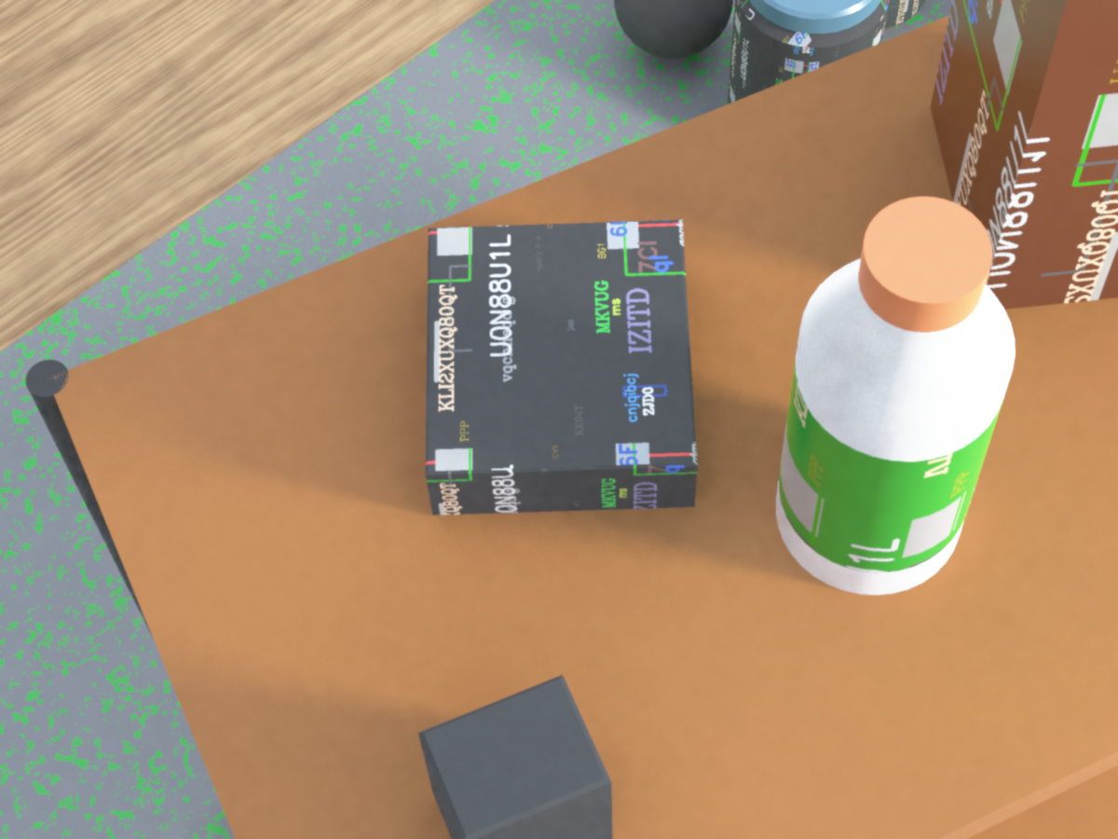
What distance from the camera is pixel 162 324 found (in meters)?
1.103

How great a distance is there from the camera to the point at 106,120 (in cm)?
206.5

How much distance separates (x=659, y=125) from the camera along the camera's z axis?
1.158m

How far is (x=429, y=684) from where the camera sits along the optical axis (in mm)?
584

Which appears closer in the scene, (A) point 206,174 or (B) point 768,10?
(B) point 768,10

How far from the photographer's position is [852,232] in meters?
0.654

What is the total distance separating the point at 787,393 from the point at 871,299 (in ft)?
0.446

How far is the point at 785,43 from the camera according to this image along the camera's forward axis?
1046mm

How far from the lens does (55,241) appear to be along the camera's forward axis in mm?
1996

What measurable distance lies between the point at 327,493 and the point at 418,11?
5.155ft

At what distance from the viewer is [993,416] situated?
526 mm

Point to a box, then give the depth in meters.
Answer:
(558, 368), 0.601 meters

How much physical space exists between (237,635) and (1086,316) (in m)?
0.273

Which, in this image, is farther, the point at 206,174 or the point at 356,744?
the point at 206,174

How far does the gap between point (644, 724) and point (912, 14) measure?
706 mm

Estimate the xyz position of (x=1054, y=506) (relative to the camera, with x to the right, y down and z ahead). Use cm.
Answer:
(14.4, 2.5, 60.6)

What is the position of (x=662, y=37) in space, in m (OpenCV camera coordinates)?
(0.057, -0.209, 1.139)

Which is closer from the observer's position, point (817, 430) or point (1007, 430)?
point (817, 430)
